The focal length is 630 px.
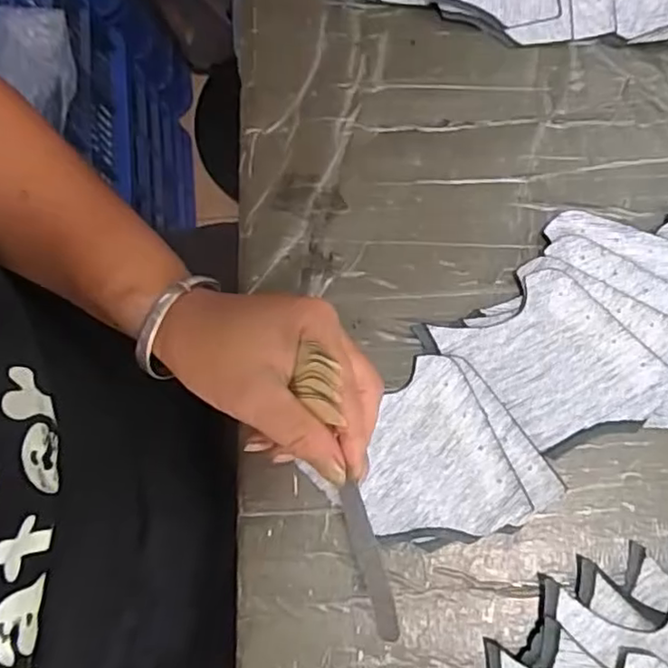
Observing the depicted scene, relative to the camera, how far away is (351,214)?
1.281 feet

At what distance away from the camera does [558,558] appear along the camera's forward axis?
13.06 inches

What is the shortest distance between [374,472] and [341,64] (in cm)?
25.9

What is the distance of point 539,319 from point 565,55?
182 mm

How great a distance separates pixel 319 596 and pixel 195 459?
12.7 centimetres

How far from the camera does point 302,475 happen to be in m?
0.36

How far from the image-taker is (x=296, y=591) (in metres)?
0.35

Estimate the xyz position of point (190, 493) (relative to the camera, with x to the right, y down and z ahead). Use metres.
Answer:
(-0.087, 0.103, 0.414)

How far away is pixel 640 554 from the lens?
1.072 ft

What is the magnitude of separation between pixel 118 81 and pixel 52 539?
0.82 meters

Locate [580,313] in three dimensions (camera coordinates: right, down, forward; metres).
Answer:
(0.147, -0.011, 0.350)

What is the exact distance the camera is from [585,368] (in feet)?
1.13

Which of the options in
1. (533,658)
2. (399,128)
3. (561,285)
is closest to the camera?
(533,658)

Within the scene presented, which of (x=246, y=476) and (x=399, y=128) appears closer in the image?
(x=246, y=476)

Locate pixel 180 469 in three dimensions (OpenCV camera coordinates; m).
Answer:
(-0.092, 0.087, 0.413)

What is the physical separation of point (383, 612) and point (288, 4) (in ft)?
1.25

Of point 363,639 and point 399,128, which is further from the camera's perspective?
point 399,128

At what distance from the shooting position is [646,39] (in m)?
0.39

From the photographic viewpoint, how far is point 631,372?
337mm

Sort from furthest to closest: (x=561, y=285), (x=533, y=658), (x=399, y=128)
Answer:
(x=399, y=128), (x=561, y=285), (x=533, y=658)

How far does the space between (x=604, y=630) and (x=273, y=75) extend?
0.38 m

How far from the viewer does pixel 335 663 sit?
337 millimetres
